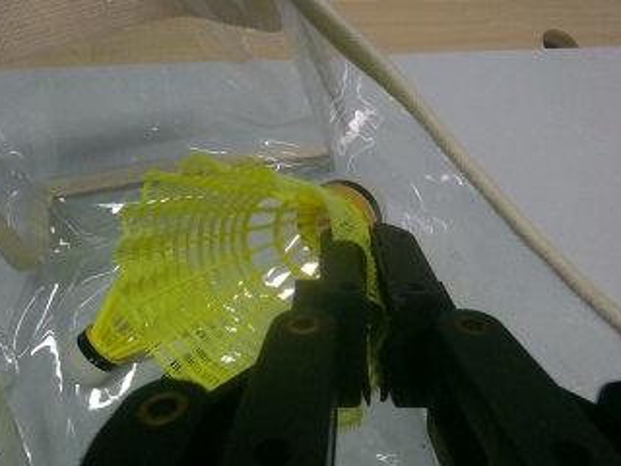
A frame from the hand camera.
the point at (189, 103) z-depth (meters) = 0.30
the point at (371, 24) depth (from camera) (meters) = 0.41
proximity winner the point at (594, 255) vs the yellow shuttlecock seen at (202, 241) = yellow shuttlecock seen at (202, 241)
